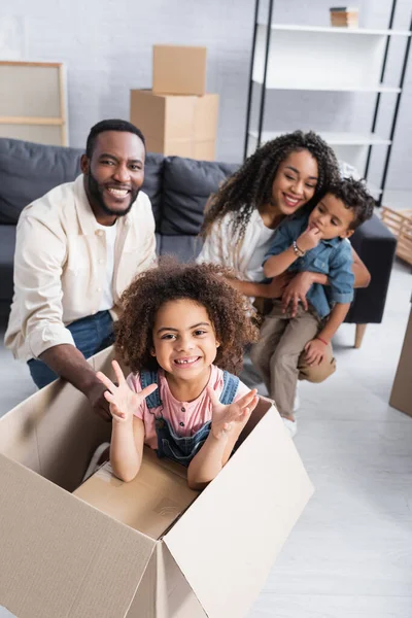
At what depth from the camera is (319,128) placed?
4711 mm

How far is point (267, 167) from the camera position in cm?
181

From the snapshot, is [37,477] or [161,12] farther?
[161,12]

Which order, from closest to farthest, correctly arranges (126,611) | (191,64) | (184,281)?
(126,611), (184,281), (191,64)

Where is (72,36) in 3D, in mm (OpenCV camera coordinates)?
(-997, -2036, 4215)

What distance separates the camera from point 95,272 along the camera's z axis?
1.66 m

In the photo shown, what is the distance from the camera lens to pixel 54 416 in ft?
4.13

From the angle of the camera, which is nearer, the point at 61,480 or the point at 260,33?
the point at 61,480

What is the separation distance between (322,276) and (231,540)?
1117 millimetres

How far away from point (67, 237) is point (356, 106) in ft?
12.5

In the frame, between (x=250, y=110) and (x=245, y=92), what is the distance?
170 millimetres

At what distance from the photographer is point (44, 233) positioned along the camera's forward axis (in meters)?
1.54

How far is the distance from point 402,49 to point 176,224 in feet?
9.70

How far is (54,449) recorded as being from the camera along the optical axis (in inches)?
51.1

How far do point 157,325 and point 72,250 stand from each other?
516mm

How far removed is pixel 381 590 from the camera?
57.2 inches

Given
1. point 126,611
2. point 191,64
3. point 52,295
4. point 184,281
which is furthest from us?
point 191,64

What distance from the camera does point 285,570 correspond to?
1499 mm

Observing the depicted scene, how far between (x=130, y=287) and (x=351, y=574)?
0.95 metres

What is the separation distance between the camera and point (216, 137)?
183 inches

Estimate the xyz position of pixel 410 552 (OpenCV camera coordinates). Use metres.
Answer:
(0.57, 0.68, 1.57)

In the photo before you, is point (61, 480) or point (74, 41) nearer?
point (61, 480)

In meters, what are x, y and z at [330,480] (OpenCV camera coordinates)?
(0.40, 0.55, 1.81)
